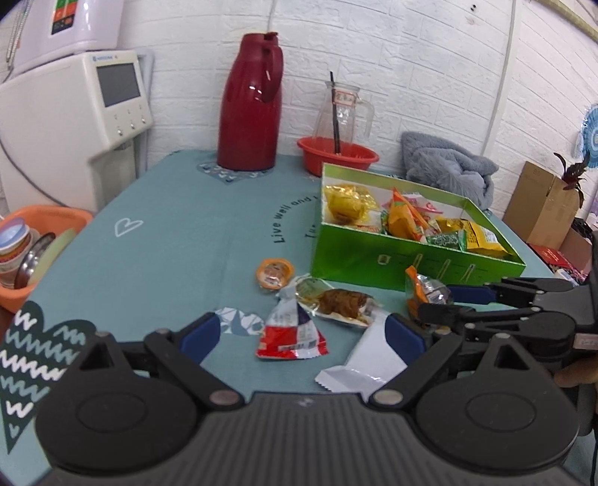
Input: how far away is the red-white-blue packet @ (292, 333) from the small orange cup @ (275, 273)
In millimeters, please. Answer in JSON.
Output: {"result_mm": 85}
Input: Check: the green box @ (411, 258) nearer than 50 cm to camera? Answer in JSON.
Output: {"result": true}
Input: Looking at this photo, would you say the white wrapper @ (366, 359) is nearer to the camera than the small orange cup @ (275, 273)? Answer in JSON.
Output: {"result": true}
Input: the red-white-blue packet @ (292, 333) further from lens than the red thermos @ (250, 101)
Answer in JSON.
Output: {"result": false}
